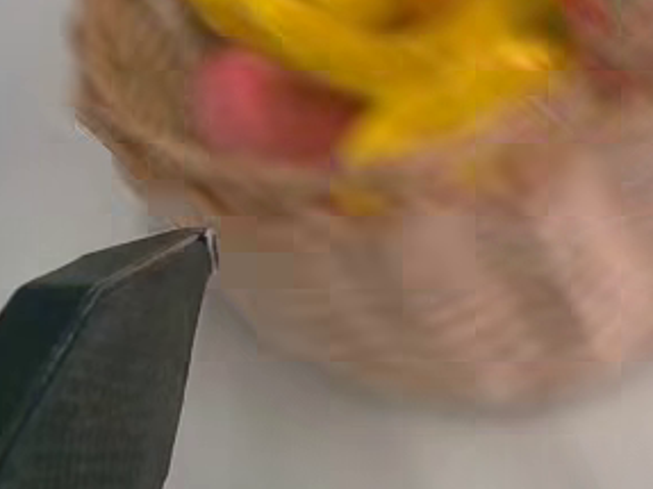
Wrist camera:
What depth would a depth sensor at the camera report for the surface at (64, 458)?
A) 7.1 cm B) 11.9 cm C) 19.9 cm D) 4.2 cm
A) 7.1 cm
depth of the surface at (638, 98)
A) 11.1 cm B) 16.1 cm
B) 16.1 cm
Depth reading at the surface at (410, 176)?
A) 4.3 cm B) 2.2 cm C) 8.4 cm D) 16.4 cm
D) 16.4 cm
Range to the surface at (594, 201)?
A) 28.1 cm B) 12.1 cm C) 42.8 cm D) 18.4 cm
D) 18.4 cm
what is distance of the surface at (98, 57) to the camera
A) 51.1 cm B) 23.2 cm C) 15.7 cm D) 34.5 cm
B) 23.2 cm
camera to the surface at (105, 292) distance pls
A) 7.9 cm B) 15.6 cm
A) 7.9 cm
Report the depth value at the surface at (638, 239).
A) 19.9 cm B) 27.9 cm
A) 19.9 cm
